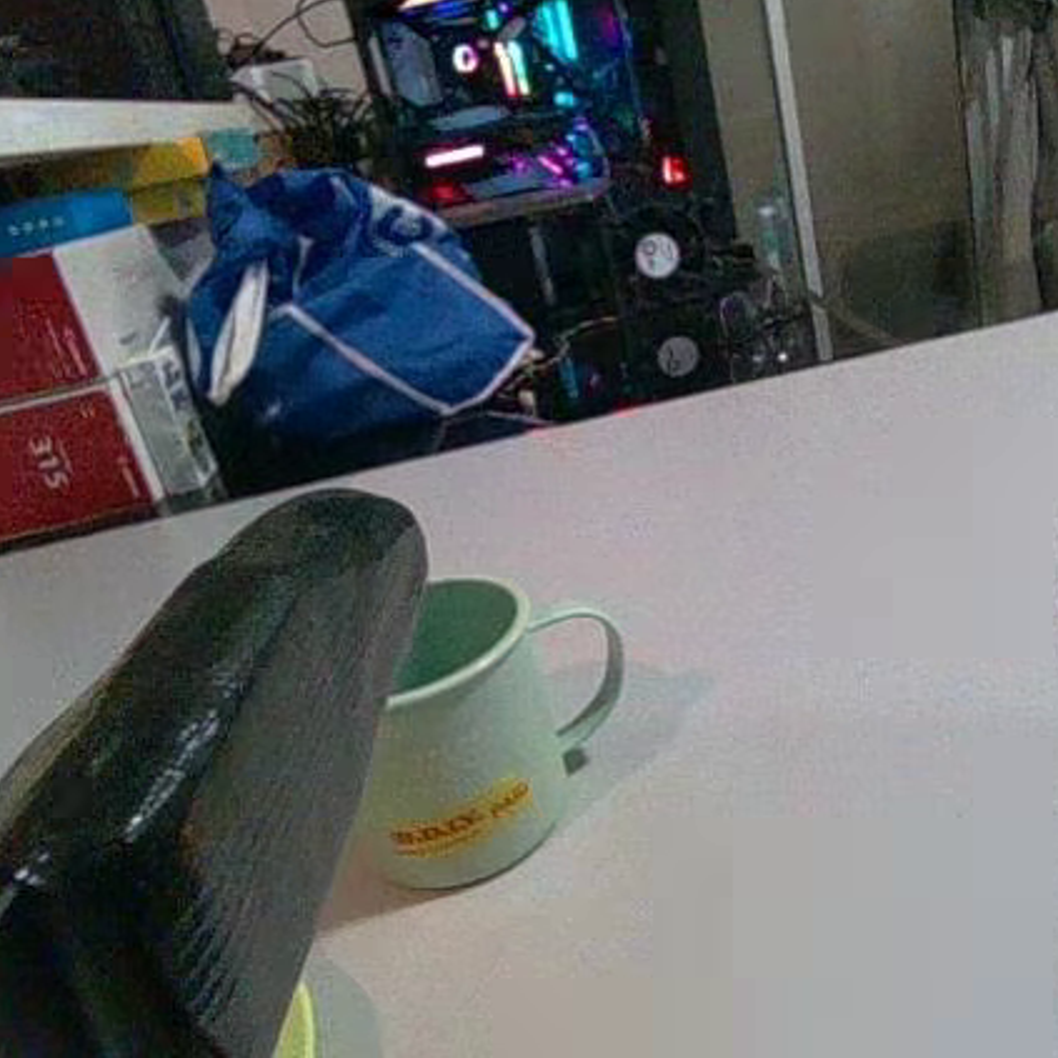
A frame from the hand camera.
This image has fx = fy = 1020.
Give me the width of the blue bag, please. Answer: 269 millimetres
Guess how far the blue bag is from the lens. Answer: 827 millimetres
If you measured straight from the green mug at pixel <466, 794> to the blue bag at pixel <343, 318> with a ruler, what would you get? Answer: 585 millimetres
